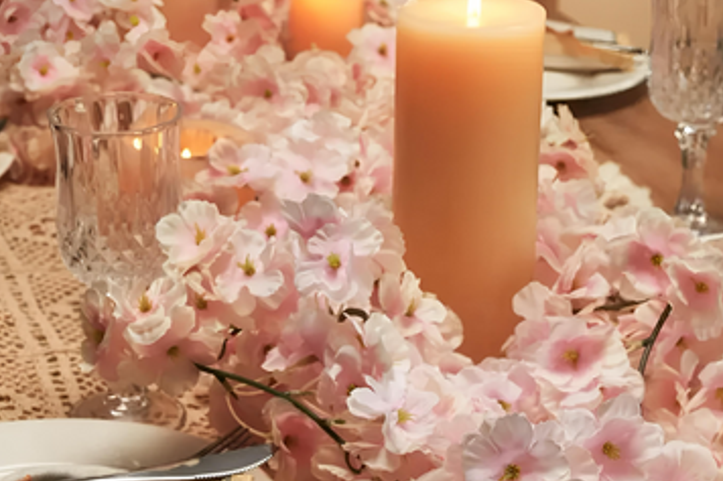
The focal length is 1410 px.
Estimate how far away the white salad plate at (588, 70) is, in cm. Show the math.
Opposite edges: (543, 60), (648, 60)
True span ≈ 10.6 cm
Span in the image = 648 - 543 = 105 px
Depth = focal length * true span / span in the image = 1410 * 10.6 / 105 = 142.3 cm
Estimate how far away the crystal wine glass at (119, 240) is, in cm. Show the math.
Opposite edges: (115, 92), (115, 417)
True span ≈ 19.1 cm
Span in the image = 417 - 92 = 325 px
Depth = focal length * true span / span in the image = 1410 * 19.1 / 325 = 82.9 cm
